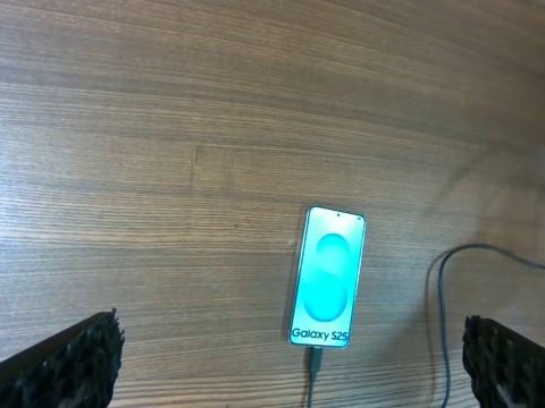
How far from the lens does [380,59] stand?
1.447 ft

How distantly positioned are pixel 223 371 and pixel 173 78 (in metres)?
0.290

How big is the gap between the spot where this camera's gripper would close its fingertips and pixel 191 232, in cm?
28.0

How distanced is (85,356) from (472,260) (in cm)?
48.6

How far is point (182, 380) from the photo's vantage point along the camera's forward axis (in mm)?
350

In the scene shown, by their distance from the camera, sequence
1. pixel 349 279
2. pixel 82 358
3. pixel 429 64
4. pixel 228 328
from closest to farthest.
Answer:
1. pixel 82 358
2. pixel 228 328
3. pixel 349 279
4. pixel 429 64

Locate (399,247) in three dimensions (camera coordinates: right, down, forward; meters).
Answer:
(0.151, 0.052, 0.429)

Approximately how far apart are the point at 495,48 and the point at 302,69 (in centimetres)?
30.8

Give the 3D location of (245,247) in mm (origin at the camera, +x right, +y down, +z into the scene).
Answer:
(-26, 44, 376)

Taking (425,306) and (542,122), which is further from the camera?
(542,122)

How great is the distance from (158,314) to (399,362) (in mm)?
276

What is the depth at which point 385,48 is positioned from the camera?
44.4 cm

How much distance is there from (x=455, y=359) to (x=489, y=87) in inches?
14.58

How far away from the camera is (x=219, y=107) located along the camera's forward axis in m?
0.379

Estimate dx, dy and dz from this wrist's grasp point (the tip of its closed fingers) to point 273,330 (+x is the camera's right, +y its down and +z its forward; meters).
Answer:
(-0.005, 0.096, 0.283)

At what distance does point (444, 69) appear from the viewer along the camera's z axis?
1.539 feet

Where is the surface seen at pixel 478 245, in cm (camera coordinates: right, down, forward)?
(27.2, 5.5, 46.5)

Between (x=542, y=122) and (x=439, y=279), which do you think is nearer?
(x=439, y=279)

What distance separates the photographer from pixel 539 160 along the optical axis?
51.2cm

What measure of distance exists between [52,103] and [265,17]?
0.744 feet

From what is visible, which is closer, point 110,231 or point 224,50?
point 110,231

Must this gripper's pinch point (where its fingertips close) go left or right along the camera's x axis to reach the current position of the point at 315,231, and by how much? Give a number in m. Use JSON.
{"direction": "right", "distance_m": 0.040}

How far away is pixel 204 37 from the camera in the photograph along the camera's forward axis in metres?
0.380

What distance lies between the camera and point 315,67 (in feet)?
1.357

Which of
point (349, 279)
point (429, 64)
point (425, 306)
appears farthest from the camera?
point (429, 64)

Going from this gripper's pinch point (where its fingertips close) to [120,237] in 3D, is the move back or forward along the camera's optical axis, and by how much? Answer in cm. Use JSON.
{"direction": "forward", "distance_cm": 24.9}

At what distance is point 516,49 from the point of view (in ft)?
1.683
